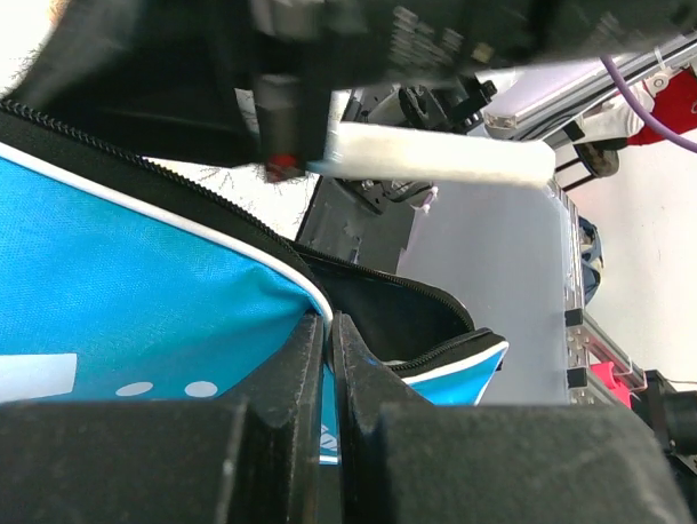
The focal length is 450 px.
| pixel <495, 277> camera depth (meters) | 0.628 |
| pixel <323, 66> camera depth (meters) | 0.106 |
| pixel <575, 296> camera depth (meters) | 0.808 |
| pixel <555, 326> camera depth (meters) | 0.715 |
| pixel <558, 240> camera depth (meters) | 0.832 |
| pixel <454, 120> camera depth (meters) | 0.430 |
